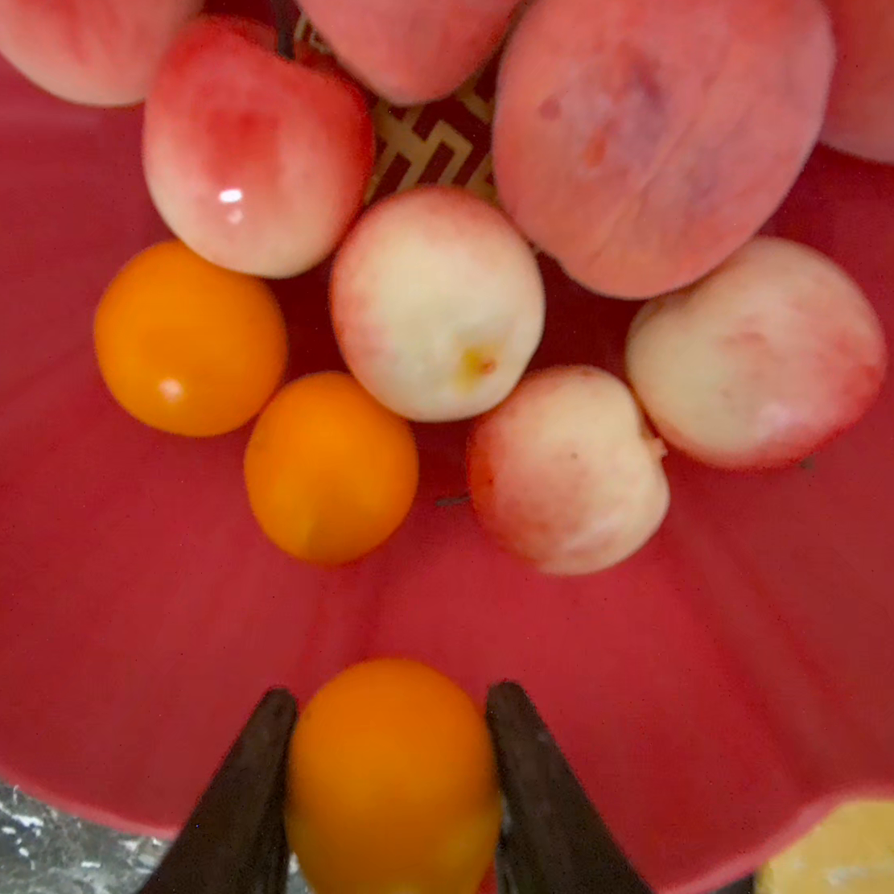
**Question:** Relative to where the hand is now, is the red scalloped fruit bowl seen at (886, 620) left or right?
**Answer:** Right.

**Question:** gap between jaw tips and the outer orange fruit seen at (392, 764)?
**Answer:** 22 millimetres.

